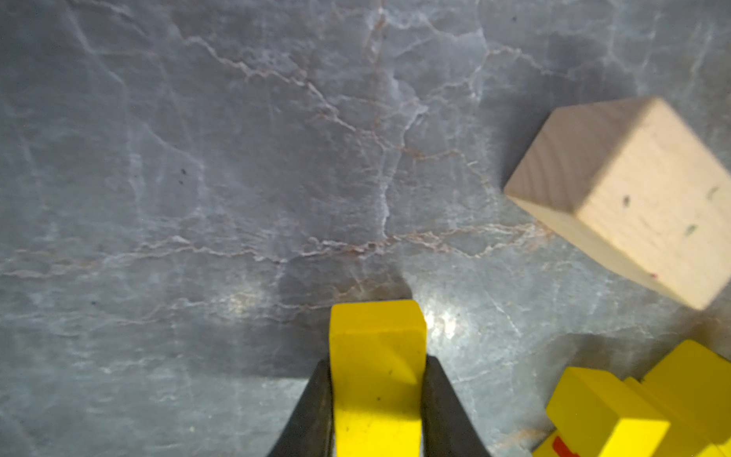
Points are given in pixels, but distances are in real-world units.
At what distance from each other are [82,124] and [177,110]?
2.4cm

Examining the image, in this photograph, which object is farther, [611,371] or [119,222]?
[611,371]

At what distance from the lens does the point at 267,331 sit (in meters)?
0.093

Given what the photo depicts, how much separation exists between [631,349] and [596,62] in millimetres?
119

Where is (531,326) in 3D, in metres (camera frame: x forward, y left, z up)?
(0.108, -0.068, -0.037)

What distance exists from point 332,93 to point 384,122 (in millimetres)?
17

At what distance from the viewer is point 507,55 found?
0.076 meters

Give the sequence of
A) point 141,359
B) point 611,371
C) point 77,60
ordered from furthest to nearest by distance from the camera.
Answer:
point 611,371 > point 141,359 > point 77,60

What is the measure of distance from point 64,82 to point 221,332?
76mm

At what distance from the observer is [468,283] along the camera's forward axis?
0.098 metres

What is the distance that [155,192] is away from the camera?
7.6 centimetres

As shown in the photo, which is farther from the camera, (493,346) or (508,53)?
(493,346)

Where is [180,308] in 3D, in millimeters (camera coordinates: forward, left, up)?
(87, 60, -24)

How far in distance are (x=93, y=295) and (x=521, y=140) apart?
5.55 inches

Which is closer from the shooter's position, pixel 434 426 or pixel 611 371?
pixel 434 426

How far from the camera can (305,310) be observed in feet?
0.305

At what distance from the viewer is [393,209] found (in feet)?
0.282

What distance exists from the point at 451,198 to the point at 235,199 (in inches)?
2.67

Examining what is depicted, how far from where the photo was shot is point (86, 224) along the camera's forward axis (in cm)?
7.7

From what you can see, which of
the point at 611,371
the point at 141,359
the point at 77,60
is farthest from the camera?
the point at 611,371

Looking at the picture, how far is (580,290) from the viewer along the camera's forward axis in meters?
0.105

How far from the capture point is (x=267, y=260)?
0.086 metres

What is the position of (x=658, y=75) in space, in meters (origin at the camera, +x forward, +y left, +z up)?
(0.084, -0.096, 0.047)
